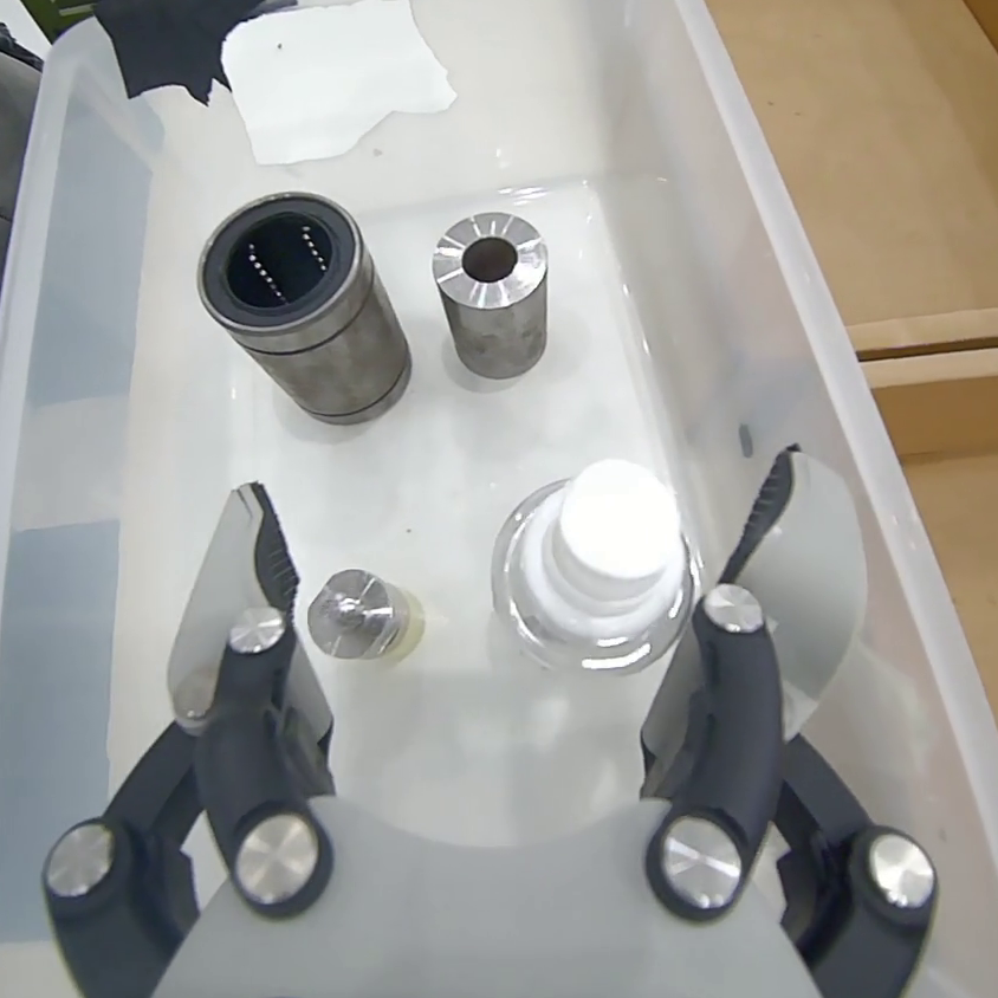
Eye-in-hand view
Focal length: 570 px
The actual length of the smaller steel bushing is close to sixty-two millimetres.
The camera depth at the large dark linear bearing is one hundred sixty-four millimetres.
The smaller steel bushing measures thirty-five millimetres across.
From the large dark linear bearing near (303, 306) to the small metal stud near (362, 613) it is ninety millimetres.
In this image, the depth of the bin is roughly one hundred forty-four millimetres.
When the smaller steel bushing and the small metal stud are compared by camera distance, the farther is the smaller steel bushing.
